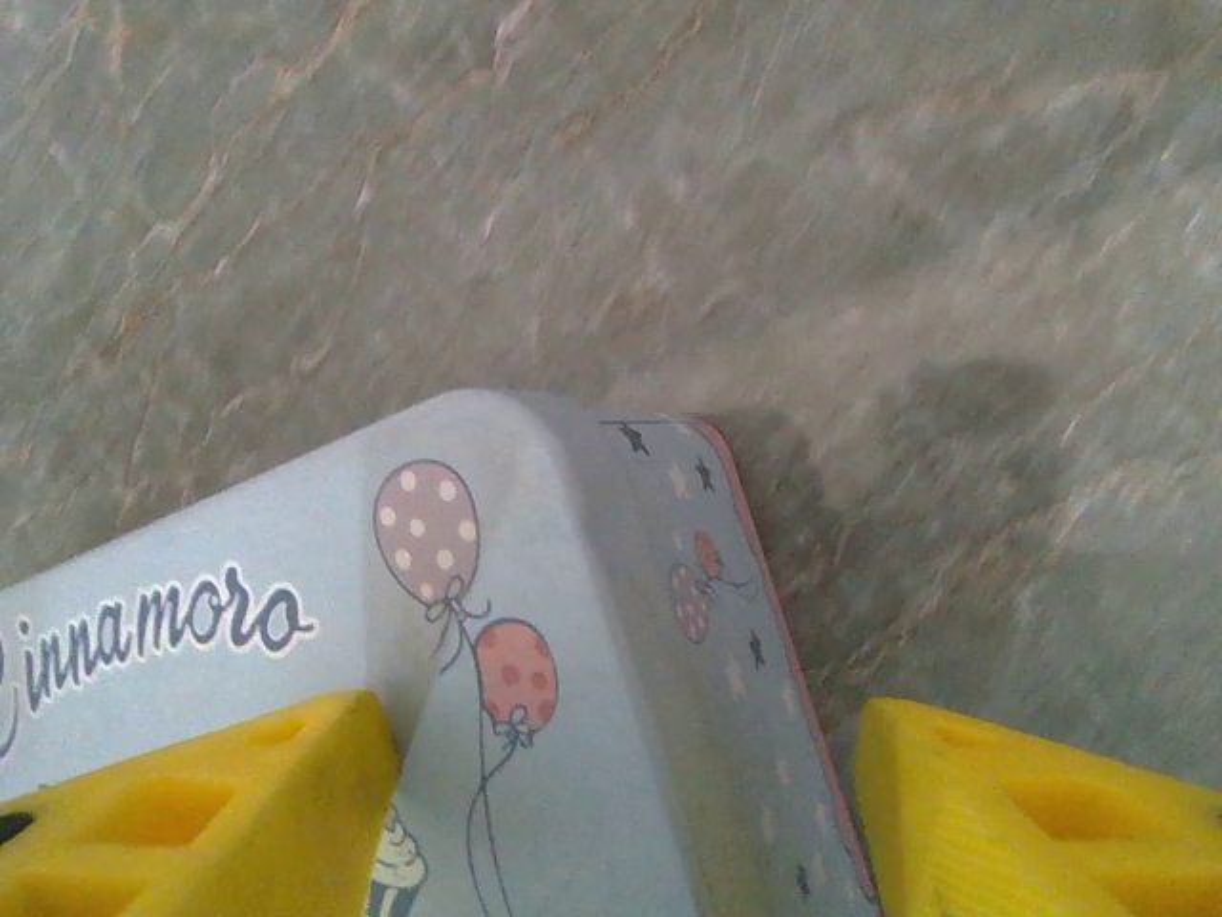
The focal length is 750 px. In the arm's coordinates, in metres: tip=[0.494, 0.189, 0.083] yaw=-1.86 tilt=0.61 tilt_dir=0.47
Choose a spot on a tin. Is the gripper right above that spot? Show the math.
Tin: pixel (556, 575)
Where the gripper would land: (621, 733)
Offset right in the image ≈ -0.002 m
Offset up in the image ≈ 0.022 m
Image right, in the arm's axes = (cos(yaw), sin(yaw)) = (cos(-1.86), sin(-1.86)) = (-0.285, -0.958)
Image up, in the arm's axes = (-sin(yaw), cos(yaw)) = (0.958, -0.285)
Move = offset right · image right + offset up · image up = -0.002 · (-0.285, -0.958) + 0.022 · (0.958, -0.285) = (0.022, -0.004) m
New position = tip + move = (0.494, 0.189) + (0.022, -0.004) = (0.516, 0.185) m
Length of the move = √(0.022² + (-0.004)²) = 0.022 m
Lined up (within 0.02 m)? 0.022 ≥ 0.02, so no
